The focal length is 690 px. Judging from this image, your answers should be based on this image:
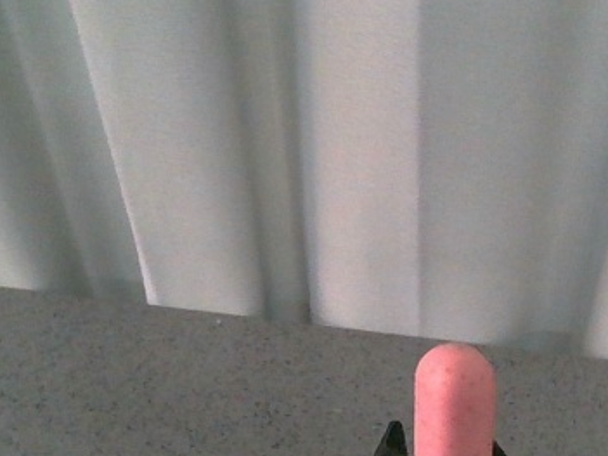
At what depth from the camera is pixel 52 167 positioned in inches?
21.41

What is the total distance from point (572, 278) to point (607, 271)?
33 mm

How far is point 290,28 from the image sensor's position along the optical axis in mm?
404

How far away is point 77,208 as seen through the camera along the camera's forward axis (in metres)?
0.566

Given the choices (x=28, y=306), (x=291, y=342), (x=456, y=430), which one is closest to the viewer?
(x=456, y=430)

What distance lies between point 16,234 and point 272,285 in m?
0.196

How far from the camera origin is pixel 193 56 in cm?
39.9

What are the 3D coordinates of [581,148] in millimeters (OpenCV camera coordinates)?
(165, -47, 402)

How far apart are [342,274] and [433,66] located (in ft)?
0.562

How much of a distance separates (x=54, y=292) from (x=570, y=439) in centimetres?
41.0

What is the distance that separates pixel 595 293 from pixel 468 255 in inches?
3.71

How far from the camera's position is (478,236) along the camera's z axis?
0.421m

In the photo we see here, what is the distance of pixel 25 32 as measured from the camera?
48.5 cm

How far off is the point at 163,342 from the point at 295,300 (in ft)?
0.337

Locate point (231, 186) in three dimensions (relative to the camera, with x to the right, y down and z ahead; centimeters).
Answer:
(-4.6, -2.6, 45.6)

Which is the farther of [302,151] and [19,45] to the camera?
[19,45]

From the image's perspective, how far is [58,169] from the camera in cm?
54.6

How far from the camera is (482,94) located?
1.193ft

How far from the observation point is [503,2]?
0.337m

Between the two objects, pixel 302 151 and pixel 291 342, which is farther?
pixel 291 342

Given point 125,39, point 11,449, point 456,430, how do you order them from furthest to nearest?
point 11,449 → point 125,39 → point 456,430

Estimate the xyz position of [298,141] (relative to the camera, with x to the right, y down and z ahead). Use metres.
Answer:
(-0.002, -0.054, 0.445)

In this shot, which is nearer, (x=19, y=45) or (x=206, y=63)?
(x=206, y=63)
